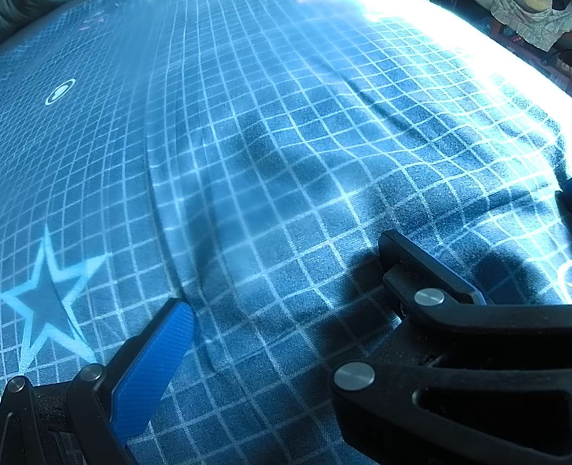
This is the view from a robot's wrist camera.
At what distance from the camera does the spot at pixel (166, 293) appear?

10.0cm

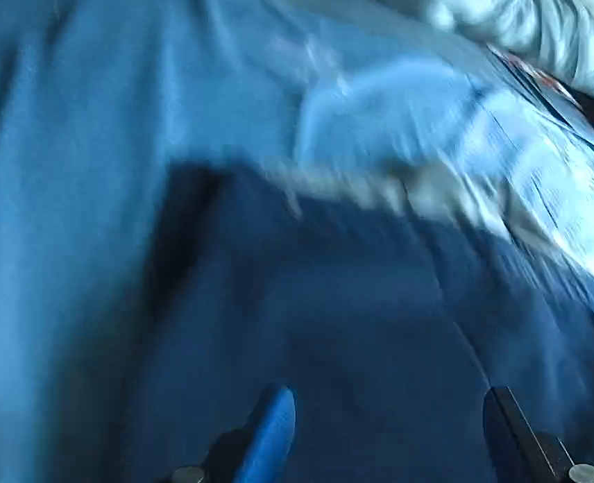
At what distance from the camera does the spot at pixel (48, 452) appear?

14.8cm

